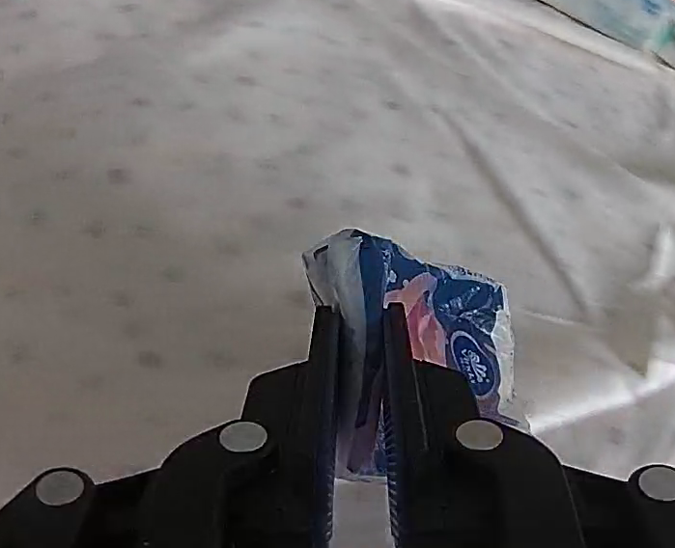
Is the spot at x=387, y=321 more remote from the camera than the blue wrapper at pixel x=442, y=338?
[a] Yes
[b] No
[b] No
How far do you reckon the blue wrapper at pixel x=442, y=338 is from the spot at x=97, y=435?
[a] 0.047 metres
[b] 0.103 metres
[b] 0.103 metres
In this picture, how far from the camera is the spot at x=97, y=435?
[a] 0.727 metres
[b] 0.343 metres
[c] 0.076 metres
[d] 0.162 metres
[d] 0.162 metres
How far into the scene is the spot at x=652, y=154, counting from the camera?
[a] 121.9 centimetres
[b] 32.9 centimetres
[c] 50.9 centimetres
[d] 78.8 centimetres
[b] 32.9 centimetres
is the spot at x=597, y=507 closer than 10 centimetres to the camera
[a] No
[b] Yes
[b] Yes
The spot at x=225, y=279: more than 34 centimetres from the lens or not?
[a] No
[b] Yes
[a] No
